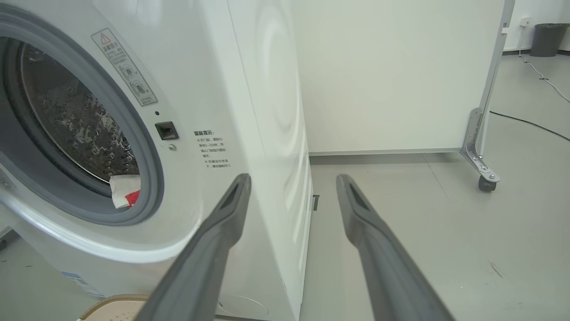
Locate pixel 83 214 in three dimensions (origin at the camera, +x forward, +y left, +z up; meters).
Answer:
(0.400, 0.367, -0.075)

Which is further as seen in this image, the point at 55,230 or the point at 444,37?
the point at 444,37

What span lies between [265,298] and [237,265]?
11.5 centimetres

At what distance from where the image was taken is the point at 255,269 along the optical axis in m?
0.367

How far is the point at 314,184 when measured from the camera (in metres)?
0.931

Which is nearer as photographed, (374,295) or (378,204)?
(374,295)

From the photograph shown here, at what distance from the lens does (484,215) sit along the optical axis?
2.156 ft

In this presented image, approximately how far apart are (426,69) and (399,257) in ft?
2.904

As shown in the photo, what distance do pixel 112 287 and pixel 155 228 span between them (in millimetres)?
306

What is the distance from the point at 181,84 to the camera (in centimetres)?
21.0

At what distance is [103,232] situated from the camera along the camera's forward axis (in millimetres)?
422

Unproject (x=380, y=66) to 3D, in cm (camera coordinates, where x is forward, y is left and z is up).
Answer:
(74.5, -34.3, 37.3)

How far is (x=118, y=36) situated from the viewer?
0.213 meters

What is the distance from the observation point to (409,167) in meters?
0.920

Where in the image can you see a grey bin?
[545,38]

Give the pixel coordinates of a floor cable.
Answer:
(532,124)

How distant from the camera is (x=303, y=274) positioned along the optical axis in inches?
21.88

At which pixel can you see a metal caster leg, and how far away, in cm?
(480, 164), 76.8 cm

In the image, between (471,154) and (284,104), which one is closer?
(284,104)

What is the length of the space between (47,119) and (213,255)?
556 millimetres
